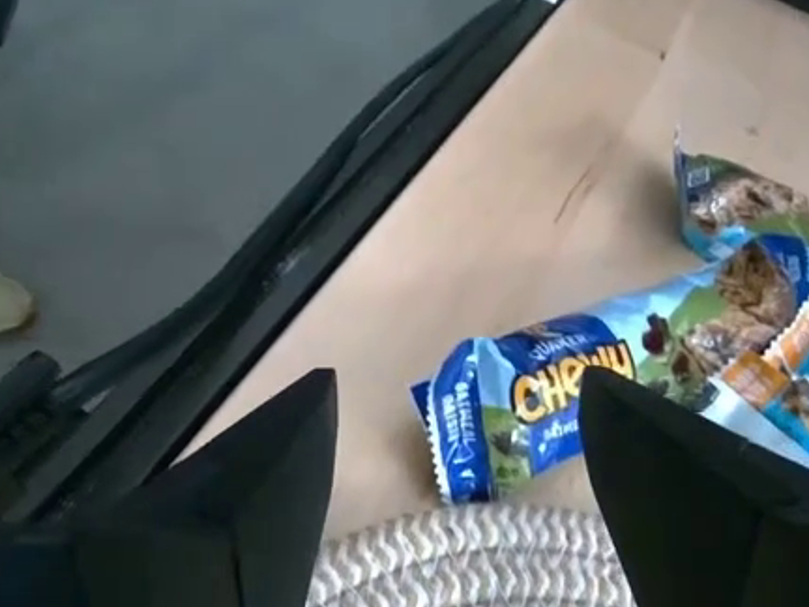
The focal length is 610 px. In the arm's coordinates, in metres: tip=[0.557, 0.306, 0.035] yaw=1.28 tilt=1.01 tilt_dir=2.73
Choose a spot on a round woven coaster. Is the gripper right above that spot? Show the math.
Round woven coaster: pixel (480, 562)
Spot straight below the gripper: (424, 435)
Error right in the image ≈ 0.016 m
Error up in the image ≈ -0.020 m
Image right, in the arm's axes = (cos(yaw), sin(yaw)) = (cos(1.28), sin(1.28)) = (0.287, 0.958)
Image up, in the arm's axes = (-sin(yaw), cos(yaw)) = (-0.958, 0.287)
Move = error right × image right + error up × image up = 0.016 × (0.287, 0.958) + (-0.020) × (-0.958, 0.287) = (0.024, 0.010) m
Target = tip + move = (0.557, 0.306) + (0.024, 0.010) = (0.581, 0.316) m
Distance to move = √(0.024² + 0.010²) = 0.026 m
Lined up (within 0.02 m)? 0.026 ≥ 0.02, so no
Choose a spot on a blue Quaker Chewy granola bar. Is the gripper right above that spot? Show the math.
Blue Quaker Chewy granola bar: pixel (738, 207)
Spot straight below the gripper: (424, 435)
Error right in the image ≈ 0.097 m
Error up in the image ≈ 0.077 m
Image right, in the arm's axes = (cos(yaw), sin(yaw)) = (cos(1.28), sin(1.28)) = (0.287, 0.958)
Image up, in the arm's axes = (-sin(yaw), cos(yaw)) = (-0.958, 0.287)
Move = error right × image right + error up × image up = 0.097 × (0.287, 0.958) + 0.077 × (-0.958, 0.287) = (-0.046, 0.115) m
Target = tip + move = (0.557, 0.306) + (-0.046, 0.115) = (0.511, 0.421) m
Distance to move = √((-0.046)² + 0.115²) = 0.124 m
Lined up (within 0.02 m)? 0.124 ≥ 0.02, so no
